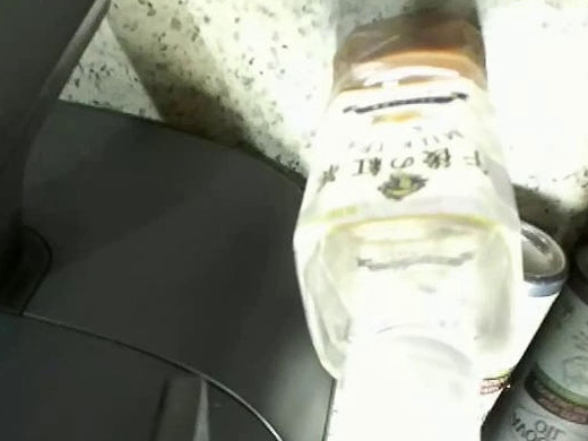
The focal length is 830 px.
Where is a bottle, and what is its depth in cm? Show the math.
Location: (407, 226)
Endpoints: (301, 289), (520, 257)
Span in pixels = √((520 - 301)² + (289 - 257)²) = 221 px
Physical span ≈ 5.8 cm
Depth = focal length · physical span / span in pixels = 830 · 5.8 / 221 = 21.8 cm
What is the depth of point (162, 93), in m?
0.368
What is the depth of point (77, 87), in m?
0.371
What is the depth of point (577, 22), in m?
0.326
